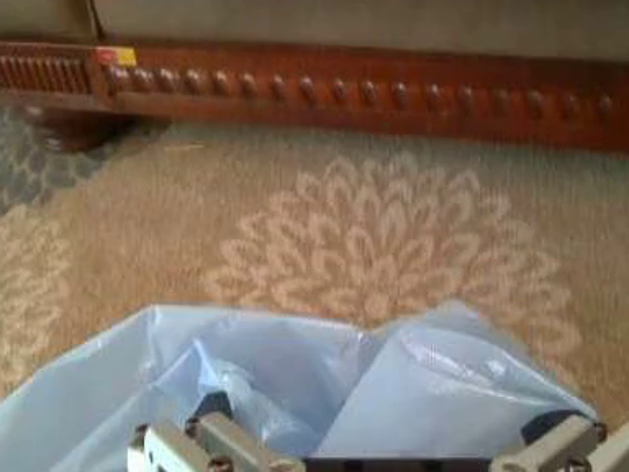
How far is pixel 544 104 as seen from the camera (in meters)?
0.596

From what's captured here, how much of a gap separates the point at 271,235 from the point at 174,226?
14.0 centimetres

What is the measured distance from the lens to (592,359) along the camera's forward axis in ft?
1.784

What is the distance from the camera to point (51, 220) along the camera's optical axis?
791 mm

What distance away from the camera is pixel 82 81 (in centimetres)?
76.1

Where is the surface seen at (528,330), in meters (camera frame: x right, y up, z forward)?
(0.236, -0.078, 0.573)

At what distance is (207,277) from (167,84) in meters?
0.206

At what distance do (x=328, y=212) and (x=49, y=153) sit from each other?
48.4 centimetres

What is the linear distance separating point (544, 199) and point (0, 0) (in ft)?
2.459

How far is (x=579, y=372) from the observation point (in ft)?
1.757

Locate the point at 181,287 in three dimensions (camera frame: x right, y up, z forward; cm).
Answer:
(-16.5, -4.8, 68.0)

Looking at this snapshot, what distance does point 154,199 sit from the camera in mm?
787

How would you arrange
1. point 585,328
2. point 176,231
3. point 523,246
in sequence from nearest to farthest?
point 585,328
point 523,246
point 176,231

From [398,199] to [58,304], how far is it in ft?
1.472

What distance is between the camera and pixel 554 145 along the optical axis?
2.010 ft

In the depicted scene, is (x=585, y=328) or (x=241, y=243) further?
(x=241, y=243)

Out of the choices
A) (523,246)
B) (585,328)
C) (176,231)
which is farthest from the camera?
(176,231)

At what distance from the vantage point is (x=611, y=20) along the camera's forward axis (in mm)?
540

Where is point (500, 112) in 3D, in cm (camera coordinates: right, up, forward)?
(22.0, 11.0, 61.4)

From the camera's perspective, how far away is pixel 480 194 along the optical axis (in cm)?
70.3

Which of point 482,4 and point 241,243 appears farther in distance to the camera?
point 241,243

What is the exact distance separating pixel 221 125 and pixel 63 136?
0.816 feet
